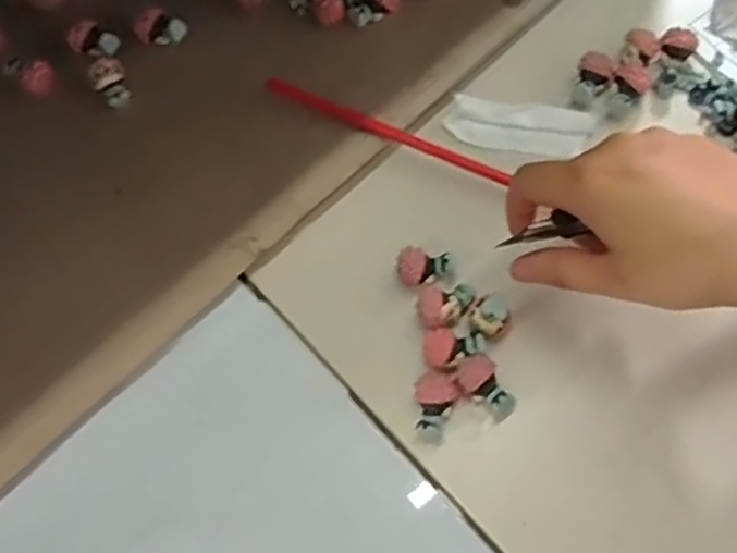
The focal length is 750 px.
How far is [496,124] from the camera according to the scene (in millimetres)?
407

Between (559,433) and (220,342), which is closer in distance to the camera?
(559,433)

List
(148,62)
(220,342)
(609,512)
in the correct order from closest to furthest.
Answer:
(609,512) < (220,342) < (148,62)

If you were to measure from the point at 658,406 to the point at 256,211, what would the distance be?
8.77 inches

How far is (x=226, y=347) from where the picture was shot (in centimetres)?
38.4

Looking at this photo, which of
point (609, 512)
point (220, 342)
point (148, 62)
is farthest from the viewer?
point (148, 62)

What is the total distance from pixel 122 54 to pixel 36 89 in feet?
0.167

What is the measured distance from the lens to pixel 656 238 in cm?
27.6

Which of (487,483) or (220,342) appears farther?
(220,342)

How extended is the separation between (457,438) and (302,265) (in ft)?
0.393

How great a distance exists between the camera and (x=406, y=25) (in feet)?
1.385

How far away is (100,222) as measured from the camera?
41.1cm

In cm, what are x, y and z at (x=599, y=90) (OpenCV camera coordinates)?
(12.6, -10.1, 39.9)

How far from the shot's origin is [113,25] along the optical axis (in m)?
0.448

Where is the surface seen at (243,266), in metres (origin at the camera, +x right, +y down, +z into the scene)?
(-0.063, -0.005, 0.392)

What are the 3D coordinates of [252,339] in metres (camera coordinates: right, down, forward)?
(-0.058, 0.031, 0.384)

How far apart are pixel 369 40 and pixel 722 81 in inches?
7.62

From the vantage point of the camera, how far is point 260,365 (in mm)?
378

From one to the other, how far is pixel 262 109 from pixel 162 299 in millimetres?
115

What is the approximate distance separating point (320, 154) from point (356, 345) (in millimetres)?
104

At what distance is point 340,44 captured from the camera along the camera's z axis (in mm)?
422

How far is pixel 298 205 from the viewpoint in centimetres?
39.8

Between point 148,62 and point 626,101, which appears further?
point 148,62
